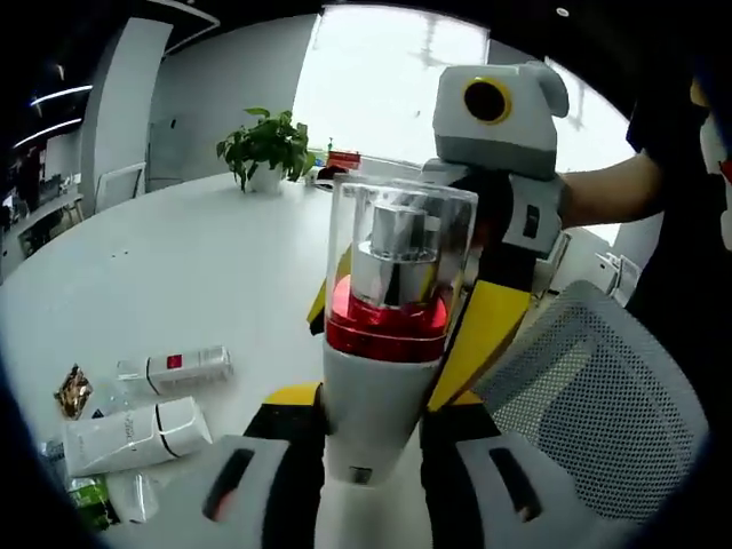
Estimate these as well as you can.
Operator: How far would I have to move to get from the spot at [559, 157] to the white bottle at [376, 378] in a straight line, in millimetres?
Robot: roughly 2983 mm
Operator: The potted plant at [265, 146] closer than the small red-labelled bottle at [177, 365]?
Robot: no
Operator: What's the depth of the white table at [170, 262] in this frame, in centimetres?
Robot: Approximately 31.1 cm.
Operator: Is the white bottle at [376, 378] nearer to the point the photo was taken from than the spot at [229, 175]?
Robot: yes
